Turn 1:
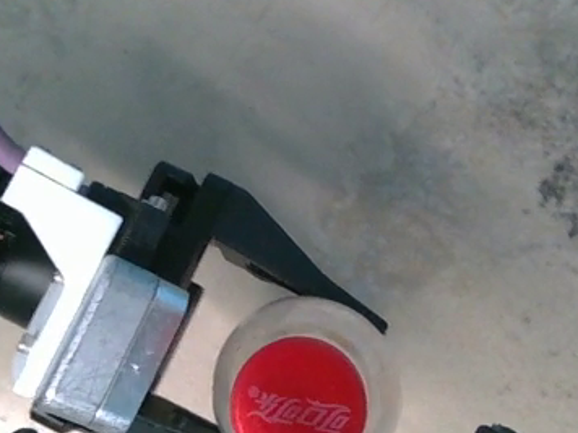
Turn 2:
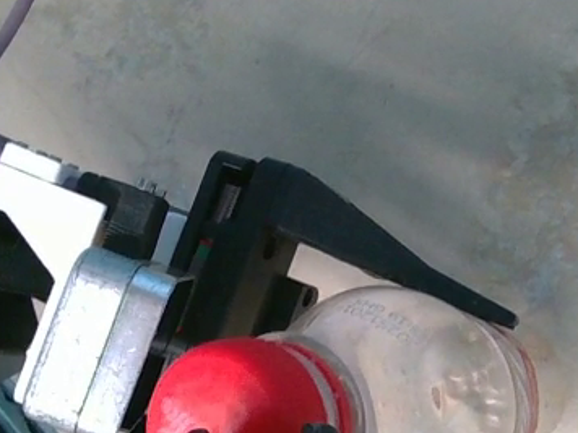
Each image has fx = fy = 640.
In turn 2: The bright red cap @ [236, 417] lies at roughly 4 in from the camera.
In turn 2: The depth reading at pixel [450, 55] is 14 in.
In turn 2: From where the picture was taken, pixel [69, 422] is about 5 in away.
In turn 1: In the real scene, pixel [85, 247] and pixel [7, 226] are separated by 3 in, point to point.
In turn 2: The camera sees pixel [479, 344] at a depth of 7 in.
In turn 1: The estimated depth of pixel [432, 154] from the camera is 16 in.
